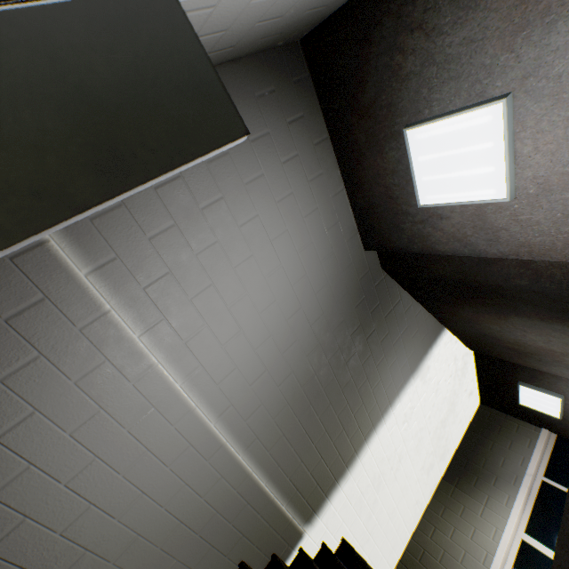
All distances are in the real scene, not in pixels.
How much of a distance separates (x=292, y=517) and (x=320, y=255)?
229 centimetres

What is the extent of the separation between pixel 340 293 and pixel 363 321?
1.50 feet

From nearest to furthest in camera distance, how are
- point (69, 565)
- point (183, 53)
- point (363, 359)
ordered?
point (183, 53), point (69, 565), point (363, 359)

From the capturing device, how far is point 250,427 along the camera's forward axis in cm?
206

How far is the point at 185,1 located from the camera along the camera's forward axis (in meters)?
0.84

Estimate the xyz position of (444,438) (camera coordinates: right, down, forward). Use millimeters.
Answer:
(2532, 2433, 4488)

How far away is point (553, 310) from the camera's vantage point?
2.10 m

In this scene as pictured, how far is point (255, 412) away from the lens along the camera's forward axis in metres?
2.07

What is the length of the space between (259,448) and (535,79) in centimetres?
264

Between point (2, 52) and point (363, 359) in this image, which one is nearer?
point (2, 52)

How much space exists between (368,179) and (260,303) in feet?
3.98

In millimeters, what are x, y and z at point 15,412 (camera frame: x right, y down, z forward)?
(-1181, 560, 1249)

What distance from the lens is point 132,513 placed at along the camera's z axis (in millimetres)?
1629

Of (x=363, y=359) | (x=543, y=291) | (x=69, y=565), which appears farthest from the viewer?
(x=363, y=359)

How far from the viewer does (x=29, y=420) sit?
1283mm

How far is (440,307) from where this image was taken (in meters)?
3.14

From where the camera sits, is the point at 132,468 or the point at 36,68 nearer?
the point at 36,68

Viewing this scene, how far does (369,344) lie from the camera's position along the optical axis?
9.32 ft

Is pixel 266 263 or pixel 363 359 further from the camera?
pixel 363 359

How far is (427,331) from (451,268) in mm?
1596

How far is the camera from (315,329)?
233 cm

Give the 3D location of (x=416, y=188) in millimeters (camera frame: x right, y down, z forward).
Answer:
(852, -616, 1835)

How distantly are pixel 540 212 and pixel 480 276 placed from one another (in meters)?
0.69
